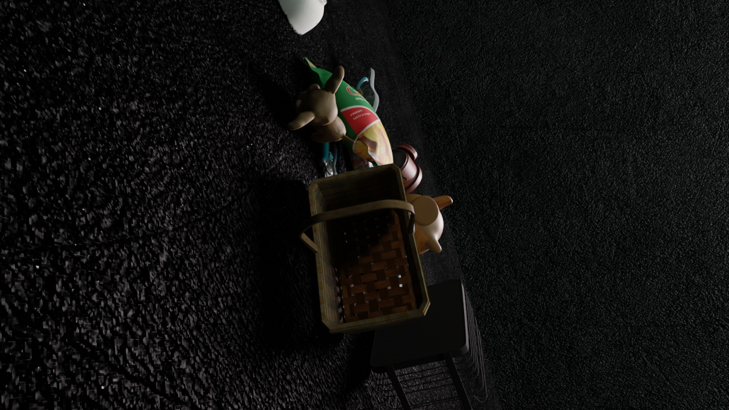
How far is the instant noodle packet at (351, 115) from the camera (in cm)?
106.0
